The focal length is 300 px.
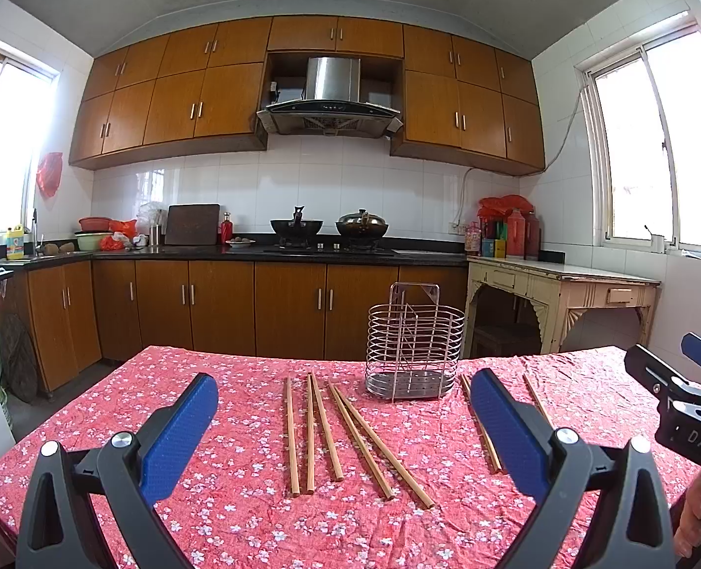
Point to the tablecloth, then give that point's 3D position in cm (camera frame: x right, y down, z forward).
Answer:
(227,533), at (-9.9, 20.4, 17.1)

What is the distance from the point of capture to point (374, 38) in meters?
1.535

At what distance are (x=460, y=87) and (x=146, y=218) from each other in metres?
2.395

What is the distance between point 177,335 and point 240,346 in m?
0.393

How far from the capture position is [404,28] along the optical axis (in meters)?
1.534

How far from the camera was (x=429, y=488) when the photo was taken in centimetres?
24.6

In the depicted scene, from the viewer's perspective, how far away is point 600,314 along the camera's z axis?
4.365ft

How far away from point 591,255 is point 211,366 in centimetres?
195.7

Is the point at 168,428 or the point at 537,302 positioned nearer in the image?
the point at 168,428

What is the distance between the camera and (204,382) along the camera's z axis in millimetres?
101

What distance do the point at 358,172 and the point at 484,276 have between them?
3.771 ft

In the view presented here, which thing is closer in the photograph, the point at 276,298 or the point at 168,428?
the point at 168,428

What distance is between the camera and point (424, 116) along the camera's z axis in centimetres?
165.0

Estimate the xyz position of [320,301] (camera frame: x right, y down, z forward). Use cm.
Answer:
(-15.2, 8.9, 156.7)

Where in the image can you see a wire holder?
(415, 356)

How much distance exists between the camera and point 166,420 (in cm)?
7.5

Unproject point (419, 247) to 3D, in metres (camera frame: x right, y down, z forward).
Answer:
(0.496, -0.266, 2.144)

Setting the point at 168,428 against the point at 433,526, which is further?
the point at 433,526

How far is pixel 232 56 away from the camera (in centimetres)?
146.8
